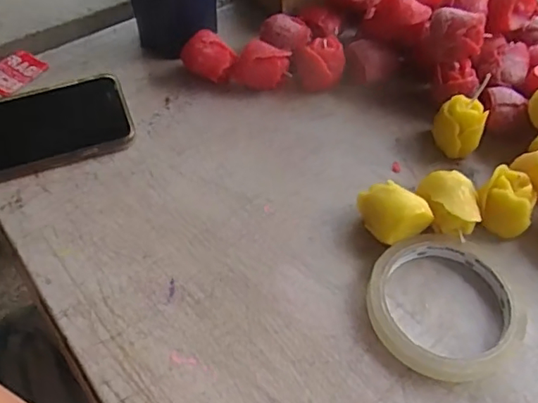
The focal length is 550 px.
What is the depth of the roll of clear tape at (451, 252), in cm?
33.6
